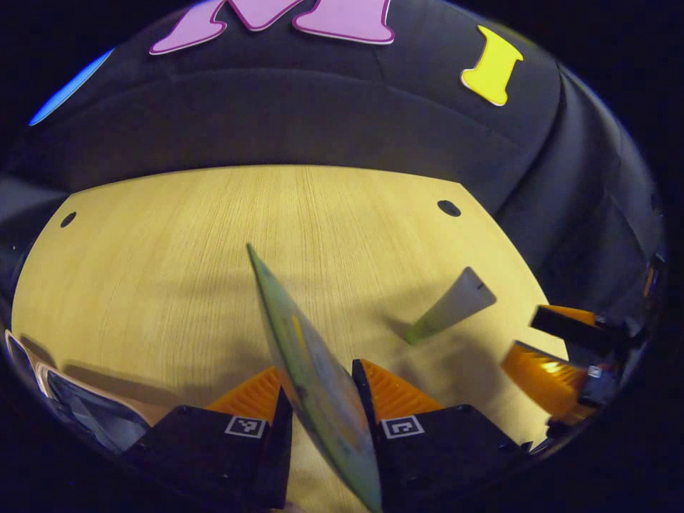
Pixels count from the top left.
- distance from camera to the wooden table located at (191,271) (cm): 24
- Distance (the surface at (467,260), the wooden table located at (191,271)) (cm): 42
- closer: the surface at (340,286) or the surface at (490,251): surface at (340,286)
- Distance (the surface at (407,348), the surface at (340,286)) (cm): 11
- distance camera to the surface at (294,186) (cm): 38
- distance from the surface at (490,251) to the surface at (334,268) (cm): 32
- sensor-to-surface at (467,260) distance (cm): 35
